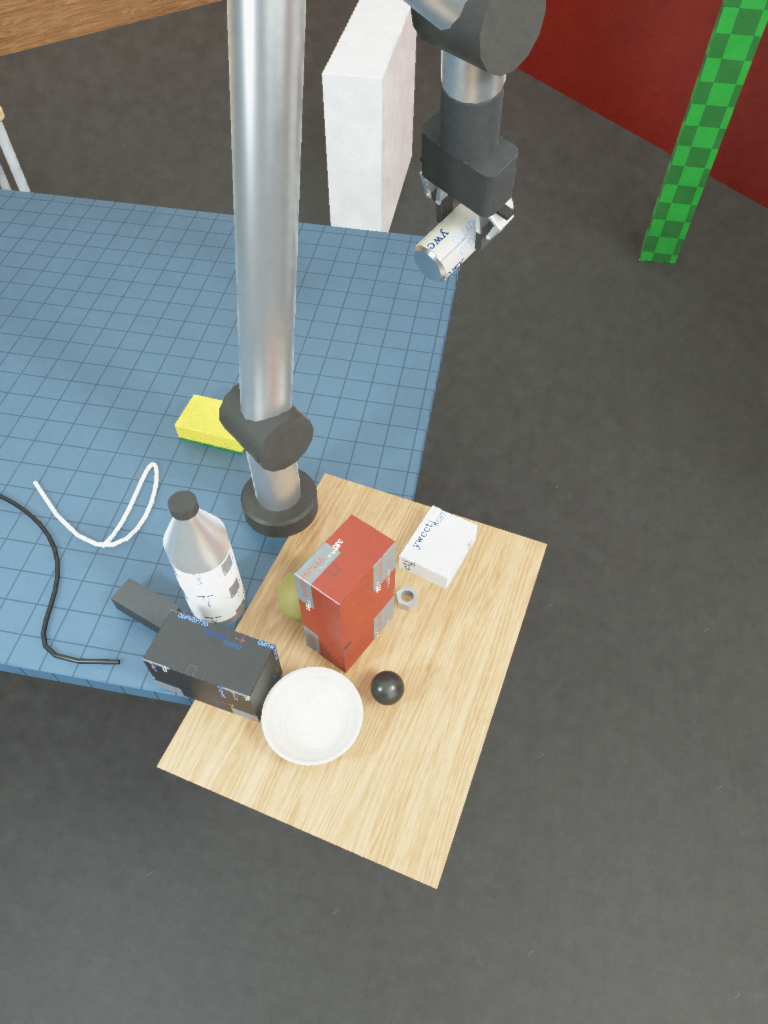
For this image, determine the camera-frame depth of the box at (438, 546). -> About 956 mm.
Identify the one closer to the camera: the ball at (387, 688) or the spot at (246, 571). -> The ball at (387, 688).
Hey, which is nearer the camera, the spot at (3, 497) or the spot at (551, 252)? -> The spot at (3, 497).
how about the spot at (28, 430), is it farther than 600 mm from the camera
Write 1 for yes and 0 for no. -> 1
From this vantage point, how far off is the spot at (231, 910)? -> About 1265 mm.
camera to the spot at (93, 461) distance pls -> About 1075 mm.
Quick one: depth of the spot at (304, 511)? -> About 980 mm.
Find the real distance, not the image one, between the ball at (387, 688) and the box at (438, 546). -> About 211 mm.
